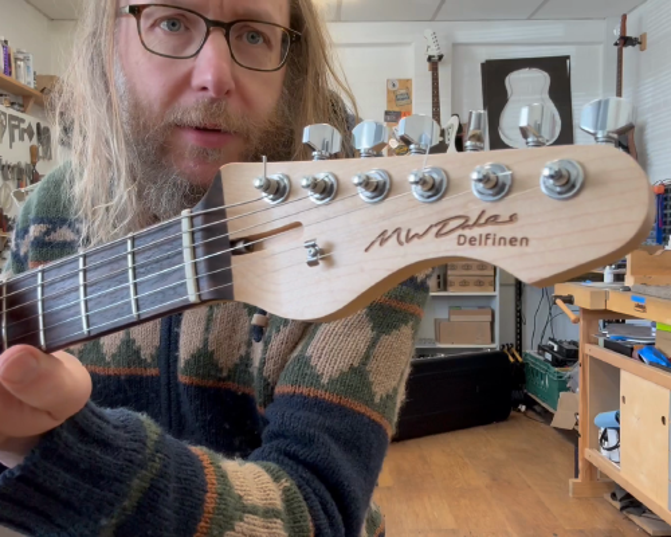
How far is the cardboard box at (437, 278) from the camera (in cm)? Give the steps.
Edges: (438, 266), (437, 292)
Real size ≈ 14.9 cm
Size in the image = sqrt((438 - 437)^2 + (292 - 266)^2) = 26 px
Focal length ≈ 610 px
Distance from the camera = focal length * real size / size in the image = 610 * 14.9 / 26 = 349.6 cm
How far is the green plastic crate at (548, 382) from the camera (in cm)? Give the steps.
Edges: (524, 365), (568, 389)
Real size ≈ 25.1 cm
Size in the image = sqrt((568 - 524)^2 + (389 - 365)^2) = 50 px
Distance from the camera = focal length * real size / size in the image = 610 * 25.1 / 50 = 306.2 cm
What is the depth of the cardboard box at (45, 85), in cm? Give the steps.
Edges: (35, 80), (58, 80)
Real size ≈ 11.8 cm
Size in the image = 58 - 35 = 23 px
Distance from the camera = focal length * real size / size in the image = 610 * 11.8 / 23 = 313.0 cm
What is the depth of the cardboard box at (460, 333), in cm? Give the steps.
Edges: (435, 331), (492, 334)
Real size ≈ 32.3 cm
Size in the image = sqrt((492 - 435)^2 + (334 - 331)^2) = 57 px
Distance from the camera = focal length * real size / size in the image = 610 * 32.3 / 57 = 345.7 cm
